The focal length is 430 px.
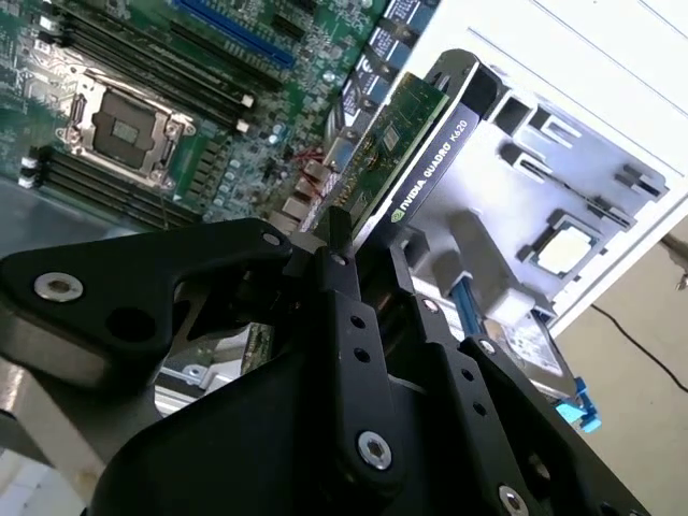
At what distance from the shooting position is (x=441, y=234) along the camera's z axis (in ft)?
1.412

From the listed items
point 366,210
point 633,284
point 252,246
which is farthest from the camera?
point 633,284

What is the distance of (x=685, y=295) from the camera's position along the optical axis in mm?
1525

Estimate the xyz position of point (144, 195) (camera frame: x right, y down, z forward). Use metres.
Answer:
(-0.179, -0.056, 0.383)

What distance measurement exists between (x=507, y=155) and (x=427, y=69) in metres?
0.215

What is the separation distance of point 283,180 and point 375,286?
0.840ft

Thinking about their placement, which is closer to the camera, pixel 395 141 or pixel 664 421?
pixel 395 141

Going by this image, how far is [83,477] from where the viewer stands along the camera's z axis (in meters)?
0.058

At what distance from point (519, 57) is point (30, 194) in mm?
439

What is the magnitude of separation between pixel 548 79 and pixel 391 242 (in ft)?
1.015

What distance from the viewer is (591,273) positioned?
0.465 meters

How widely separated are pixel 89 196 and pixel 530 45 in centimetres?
40.2

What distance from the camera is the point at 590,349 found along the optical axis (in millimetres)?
1649

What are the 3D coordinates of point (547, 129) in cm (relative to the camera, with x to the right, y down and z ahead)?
(17.1, -10.6, 35.2)

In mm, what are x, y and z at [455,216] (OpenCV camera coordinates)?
(111, -40, 420)

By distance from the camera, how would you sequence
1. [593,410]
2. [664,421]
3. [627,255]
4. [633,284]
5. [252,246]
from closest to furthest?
[252,246], [593,410], [627,255], [633,284], [664,421]

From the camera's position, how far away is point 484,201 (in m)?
0.411

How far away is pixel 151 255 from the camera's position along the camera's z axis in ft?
0.264

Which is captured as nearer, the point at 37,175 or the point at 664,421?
the point at 37,175

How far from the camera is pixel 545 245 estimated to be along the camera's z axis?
0.423 meters

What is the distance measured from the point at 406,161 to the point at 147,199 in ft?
1.070

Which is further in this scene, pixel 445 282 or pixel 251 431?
pixel 445 282

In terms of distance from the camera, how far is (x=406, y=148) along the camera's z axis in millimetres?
126
